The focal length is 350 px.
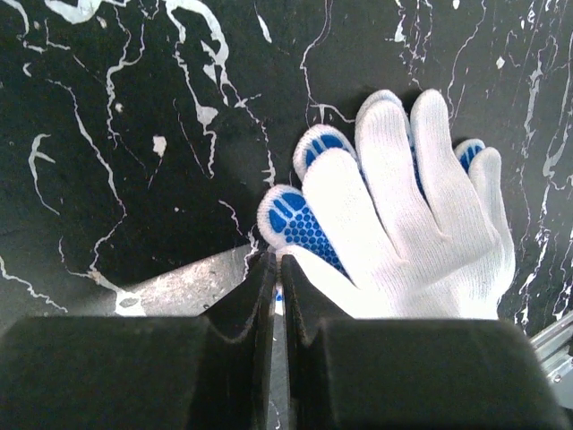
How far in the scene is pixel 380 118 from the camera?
15.8 centimetres

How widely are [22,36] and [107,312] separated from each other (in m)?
0.101

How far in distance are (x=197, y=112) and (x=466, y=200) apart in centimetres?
14.0

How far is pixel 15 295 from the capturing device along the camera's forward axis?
0.410 ft

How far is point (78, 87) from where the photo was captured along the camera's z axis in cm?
11.3

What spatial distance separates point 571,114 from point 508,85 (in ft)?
0.251

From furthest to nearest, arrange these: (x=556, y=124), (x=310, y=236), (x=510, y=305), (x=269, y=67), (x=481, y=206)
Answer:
(x=510, y=305) > (x=556, y=124) > (x=481, y=206) > (x=310, y=236) > (x=269, y=67)

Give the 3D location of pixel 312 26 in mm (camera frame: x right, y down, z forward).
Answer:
(13, -77, 141)

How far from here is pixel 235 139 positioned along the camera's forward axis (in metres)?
0.142

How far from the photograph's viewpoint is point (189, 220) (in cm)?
14.5

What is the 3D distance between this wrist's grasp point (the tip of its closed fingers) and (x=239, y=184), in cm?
3.7

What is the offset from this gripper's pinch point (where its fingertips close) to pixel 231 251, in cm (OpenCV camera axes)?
(-2.1, -0.4, 0.9)

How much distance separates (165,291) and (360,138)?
10.9 cm

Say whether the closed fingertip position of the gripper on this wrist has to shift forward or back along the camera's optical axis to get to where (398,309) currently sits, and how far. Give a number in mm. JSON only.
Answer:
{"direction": "forward", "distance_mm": 36}

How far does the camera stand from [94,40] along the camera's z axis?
111mm

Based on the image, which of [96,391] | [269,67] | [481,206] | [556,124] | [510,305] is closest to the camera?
[96,391]

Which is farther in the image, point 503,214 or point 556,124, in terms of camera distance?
point 556,124

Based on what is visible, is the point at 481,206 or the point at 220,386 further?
the point at 481,206

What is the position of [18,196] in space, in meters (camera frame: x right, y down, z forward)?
(-0.087, -0.007, 0.116)

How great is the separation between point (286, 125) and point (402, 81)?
6.5cm

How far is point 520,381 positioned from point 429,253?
0.160m

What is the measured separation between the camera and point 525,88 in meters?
0.210

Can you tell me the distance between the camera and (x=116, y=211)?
131 millimetres

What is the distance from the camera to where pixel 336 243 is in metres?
0.162

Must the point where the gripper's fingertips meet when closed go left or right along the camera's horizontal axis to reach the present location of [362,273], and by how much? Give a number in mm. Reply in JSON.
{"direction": "right", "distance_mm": 41}

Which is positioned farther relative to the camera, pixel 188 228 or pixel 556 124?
pixel 556 124

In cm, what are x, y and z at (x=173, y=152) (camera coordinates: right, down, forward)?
(-4.0, -2.5, 13.3)
